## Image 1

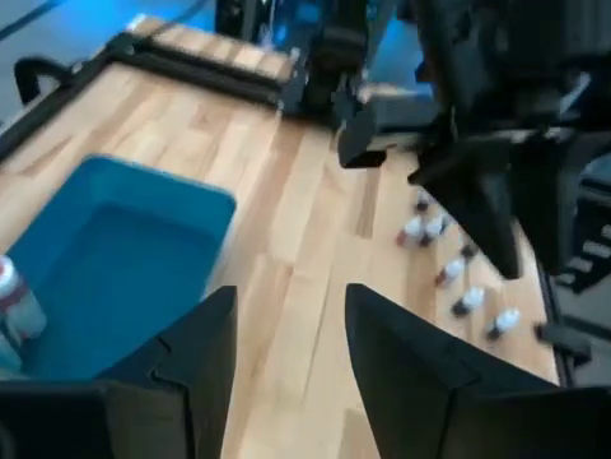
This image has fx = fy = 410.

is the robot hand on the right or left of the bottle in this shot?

right

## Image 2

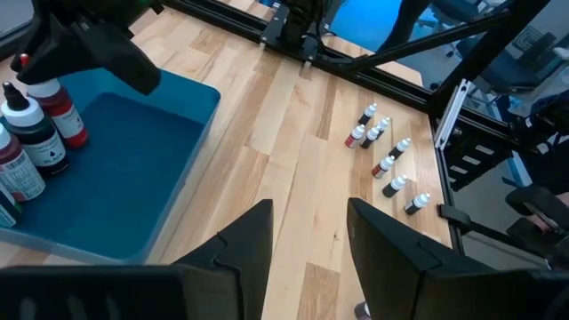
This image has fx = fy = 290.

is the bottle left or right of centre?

left

